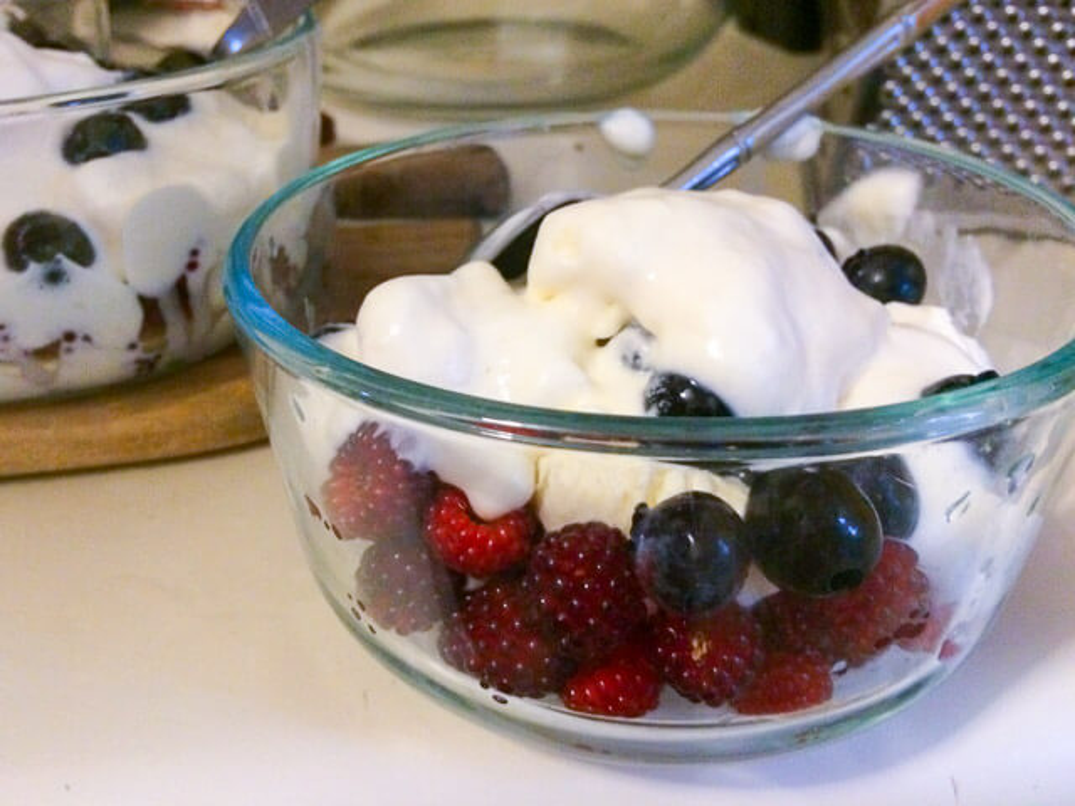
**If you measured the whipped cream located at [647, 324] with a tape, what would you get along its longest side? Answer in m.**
0.087 m

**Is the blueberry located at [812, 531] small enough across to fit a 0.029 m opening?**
yes

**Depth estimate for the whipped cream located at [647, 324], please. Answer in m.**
0.247 m

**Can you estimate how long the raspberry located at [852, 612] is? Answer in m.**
0.021 m

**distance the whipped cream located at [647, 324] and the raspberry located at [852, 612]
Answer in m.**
0.048 m

